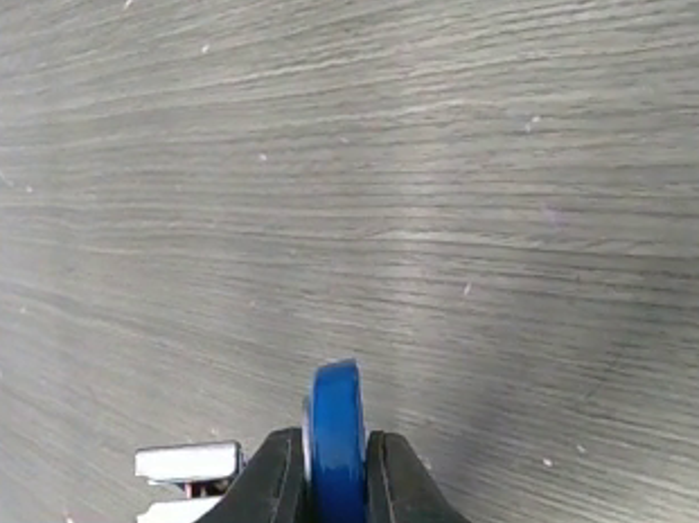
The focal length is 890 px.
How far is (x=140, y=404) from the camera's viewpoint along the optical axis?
0.404 metres

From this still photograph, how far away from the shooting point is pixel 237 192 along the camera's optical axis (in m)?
0.327

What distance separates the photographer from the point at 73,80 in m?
0.430

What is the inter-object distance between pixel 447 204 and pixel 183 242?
0.149 meters

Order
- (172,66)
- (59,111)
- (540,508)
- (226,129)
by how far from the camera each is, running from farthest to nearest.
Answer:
(59,111), (172,66), (226,129), (540,508)

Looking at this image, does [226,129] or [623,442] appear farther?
[226,129]

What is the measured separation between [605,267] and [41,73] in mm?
344

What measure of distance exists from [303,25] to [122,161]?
139 millimetres

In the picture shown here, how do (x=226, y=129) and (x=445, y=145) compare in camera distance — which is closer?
(x=445, y=145)

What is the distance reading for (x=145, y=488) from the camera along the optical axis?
408 millimetres

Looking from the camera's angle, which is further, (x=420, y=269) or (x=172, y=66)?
(x=172, y=66)

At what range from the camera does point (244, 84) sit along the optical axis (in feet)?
1.046

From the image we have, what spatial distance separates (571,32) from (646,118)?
2.9cm

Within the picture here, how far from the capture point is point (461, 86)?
240mm

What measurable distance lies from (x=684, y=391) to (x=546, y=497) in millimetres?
51

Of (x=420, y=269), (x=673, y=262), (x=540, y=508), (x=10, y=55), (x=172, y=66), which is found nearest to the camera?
(x=673, y=262)

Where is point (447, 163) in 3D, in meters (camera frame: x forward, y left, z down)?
(0.246, -0.027, -0.026)

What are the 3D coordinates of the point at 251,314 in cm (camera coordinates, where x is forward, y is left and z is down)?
(32.7, 3.6, 2.0)

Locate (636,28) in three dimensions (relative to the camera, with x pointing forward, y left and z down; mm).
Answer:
(199, -63, -51)

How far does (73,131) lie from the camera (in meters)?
0.435

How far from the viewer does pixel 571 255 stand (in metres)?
0.216

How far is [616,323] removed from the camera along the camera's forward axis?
0.207m

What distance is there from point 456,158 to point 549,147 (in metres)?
0.031
